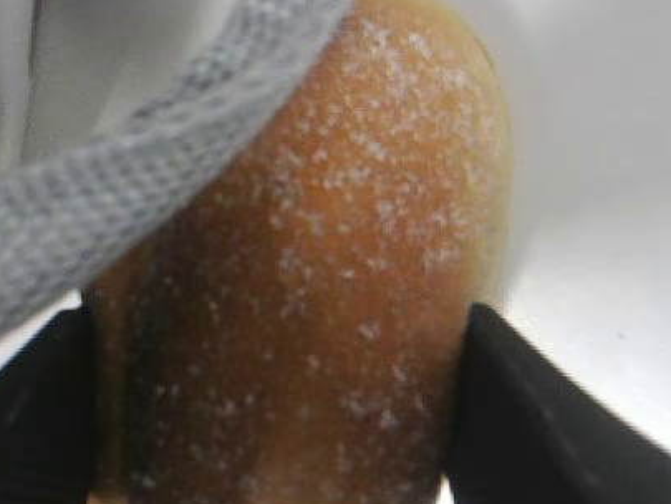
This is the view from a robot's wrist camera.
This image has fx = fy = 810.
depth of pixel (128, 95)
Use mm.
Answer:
166 millimeters.
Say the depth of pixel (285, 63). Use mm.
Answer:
100 millimeters.
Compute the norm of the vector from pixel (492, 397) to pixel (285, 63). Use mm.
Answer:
47 millimeters.
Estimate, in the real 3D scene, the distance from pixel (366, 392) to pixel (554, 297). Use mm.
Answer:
62 millimeters.
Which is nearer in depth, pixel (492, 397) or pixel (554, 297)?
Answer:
Pixel (492, 397).
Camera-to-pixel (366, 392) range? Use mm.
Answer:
99 millimeters.
